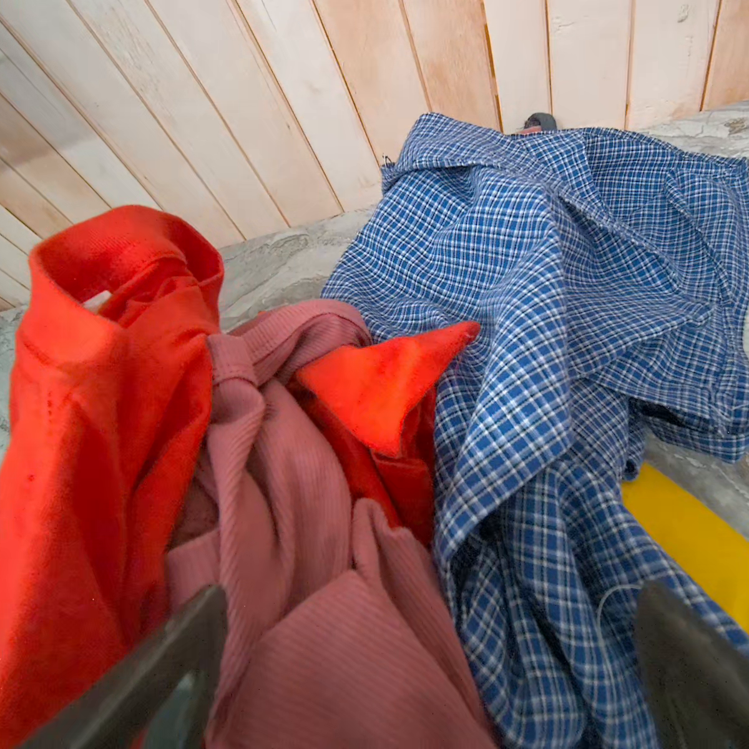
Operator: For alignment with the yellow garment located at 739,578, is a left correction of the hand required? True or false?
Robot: False
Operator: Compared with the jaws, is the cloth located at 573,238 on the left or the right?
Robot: Right
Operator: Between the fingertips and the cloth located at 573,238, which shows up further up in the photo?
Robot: The cloth located at 573,238
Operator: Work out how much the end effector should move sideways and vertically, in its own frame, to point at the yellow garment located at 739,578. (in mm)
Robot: Right 129 millimeters and down 62 millimeters
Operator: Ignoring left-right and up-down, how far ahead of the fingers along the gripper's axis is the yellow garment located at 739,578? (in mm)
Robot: 53 millimeters
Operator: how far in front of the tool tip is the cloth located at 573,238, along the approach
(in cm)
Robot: 17.9 centimeters
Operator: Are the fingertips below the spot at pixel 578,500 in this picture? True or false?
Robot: True
